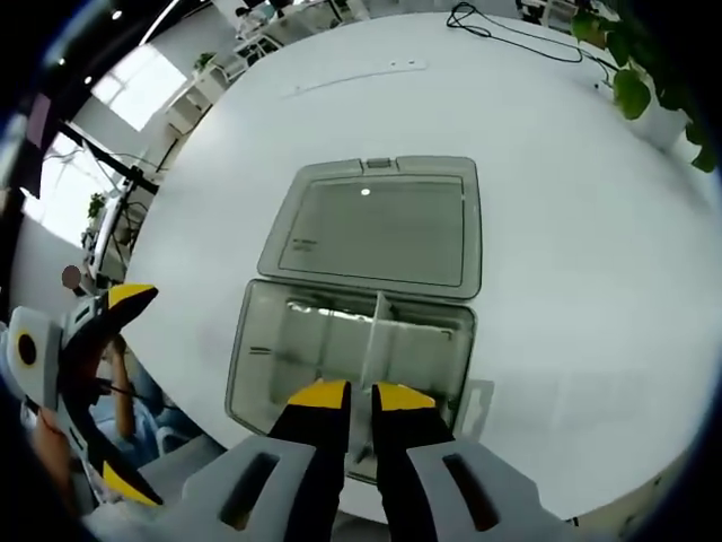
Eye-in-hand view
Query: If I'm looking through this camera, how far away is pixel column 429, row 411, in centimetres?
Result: 8.0 centimetres
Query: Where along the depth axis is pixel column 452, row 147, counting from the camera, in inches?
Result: 8.0 inches
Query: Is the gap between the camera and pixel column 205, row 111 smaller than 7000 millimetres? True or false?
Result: true
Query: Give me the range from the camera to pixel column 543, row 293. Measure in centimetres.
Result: 14.2 centimetres
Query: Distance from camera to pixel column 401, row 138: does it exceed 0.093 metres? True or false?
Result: true
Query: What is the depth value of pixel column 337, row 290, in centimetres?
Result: 15.4 centimetres
